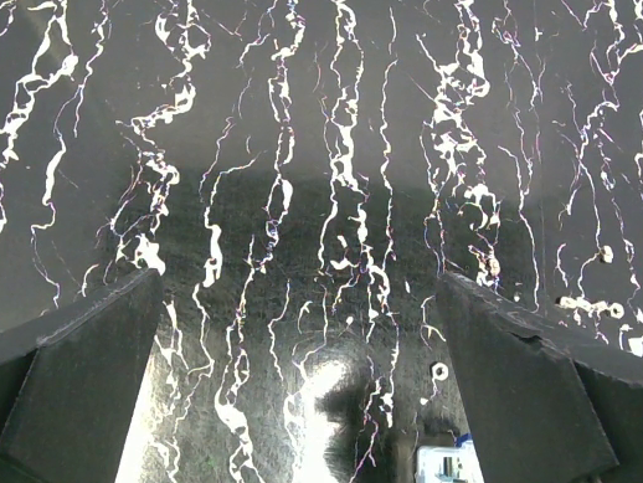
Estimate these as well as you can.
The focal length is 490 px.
Q: Pixel column 592, row 106 from pixel column 269, row 298, distance? (Unit: centimetres) Round it.
A: ~38 centimeters
Q: How far away from the viewer does pixel column 315, row 66 sit? (Unit: centimetres) Round it.
A: ~46 centimeters
Q: What's the depth of pixel column 592, row 106 in this frame? (Unit: centimetres) Round it.
A: ~50 centimeters
